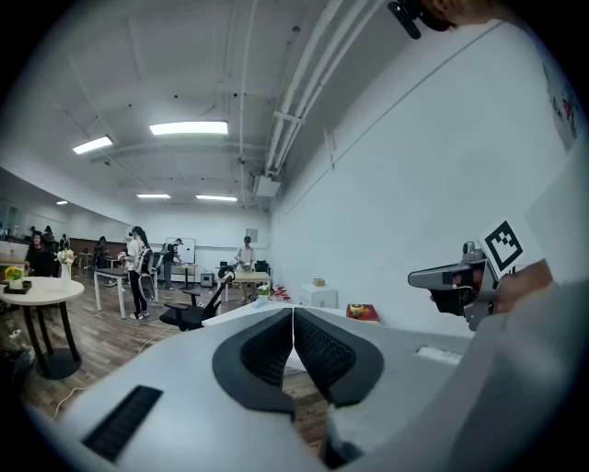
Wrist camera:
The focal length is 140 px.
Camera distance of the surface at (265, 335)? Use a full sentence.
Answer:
The camera sees the surface at (265, 335) at a depth of 70mm.
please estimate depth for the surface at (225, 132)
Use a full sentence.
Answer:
The surface at (225, 132) sits 1702mm from the camera.
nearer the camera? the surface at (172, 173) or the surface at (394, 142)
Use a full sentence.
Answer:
Between the surface at (172, 173) and the surface at (394, 142), the lens is nearest to the surface at (394, 142).
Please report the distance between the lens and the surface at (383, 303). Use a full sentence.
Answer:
The photo places the surface at (383, 303) at a depth of 774mm.
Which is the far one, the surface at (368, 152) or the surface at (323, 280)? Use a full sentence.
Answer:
Depth comparison of the surface at (368, 152) and the surface at (323, 280): the farther is the surface at (323, 280).
